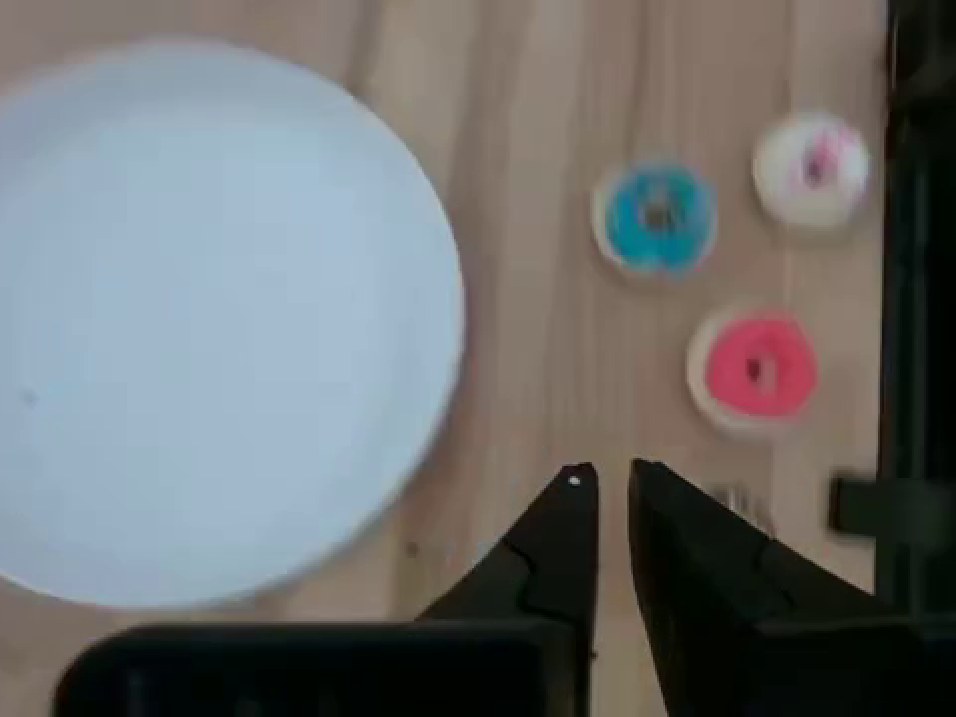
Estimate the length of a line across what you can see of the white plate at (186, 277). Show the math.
Actual size ≈ 20.3 cm
Edges: (184, 42), (184, 604)
Size in pixels = 604 - 42 = 562 px
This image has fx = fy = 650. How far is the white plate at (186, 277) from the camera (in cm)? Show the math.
Distance = focal length · actual size / size in pixels = 650 · 20.3 / 562 = 23.5 cm
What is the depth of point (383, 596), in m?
0.235
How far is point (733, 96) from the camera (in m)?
0.285
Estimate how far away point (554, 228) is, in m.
0.265
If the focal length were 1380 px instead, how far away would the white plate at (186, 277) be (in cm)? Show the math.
Distance = focal length · actual size / size in pixels = 1380 · 20.3 / 562 = 49.8 cm
